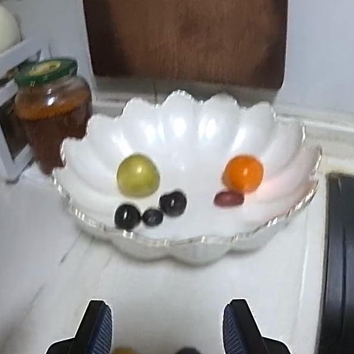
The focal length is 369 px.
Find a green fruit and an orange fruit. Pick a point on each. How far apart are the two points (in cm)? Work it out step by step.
Green fruit: at (137, 175), depth ≈ 39.4 cm
Orange fruit: at (243, 172), depth ≈ 39.2 cm
Gap in the image plane ≈ 11.4 cm
Depth gap = 39.4 - 39.2 = 0.2 cm
Distance = sqrt(gap in the image plane^2 + depth gap^2) = sqrt(11.4^2 + 0.2^2) = 11.4 cm
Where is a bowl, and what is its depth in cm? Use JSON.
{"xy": [186, 135], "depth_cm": 48.5}
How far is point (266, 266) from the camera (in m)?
0.336
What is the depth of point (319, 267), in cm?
32.8
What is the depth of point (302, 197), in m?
0.317
